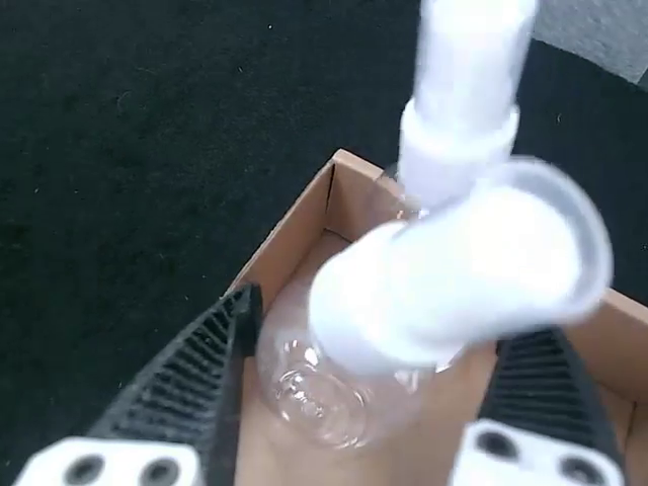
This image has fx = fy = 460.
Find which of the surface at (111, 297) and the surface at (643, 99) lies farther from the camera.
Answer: My answer is the surface at (643, 99).
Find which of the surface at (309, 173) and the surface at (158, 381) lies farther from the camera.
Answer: My answer is the surface at (309, 173).
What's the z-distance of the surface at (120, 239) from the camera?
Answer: It's roughly 216 mm from the lens.
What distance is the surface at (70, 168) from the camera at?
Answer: Maybe 231 mm.
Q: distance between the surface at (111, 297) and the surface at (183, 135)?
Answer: Roughly 93 mm.
